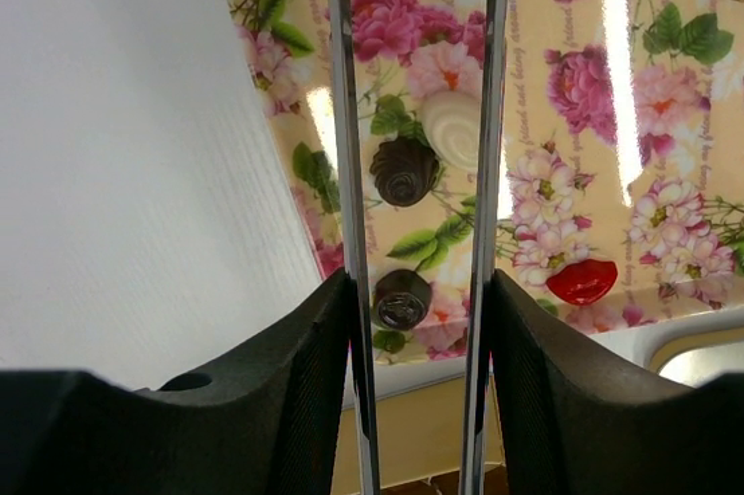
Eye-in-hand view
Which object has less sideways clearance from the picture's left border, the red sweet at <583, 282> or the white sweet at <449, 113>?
the white sweet

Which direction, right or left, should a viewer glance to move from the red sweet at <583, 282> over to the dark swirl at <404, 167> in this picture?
left

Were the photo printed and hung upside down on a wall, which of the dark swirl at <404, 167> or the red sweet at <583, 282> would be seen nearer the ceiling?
the red sweet

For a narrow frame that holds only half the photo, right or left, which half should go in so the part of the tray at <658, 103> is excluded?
left

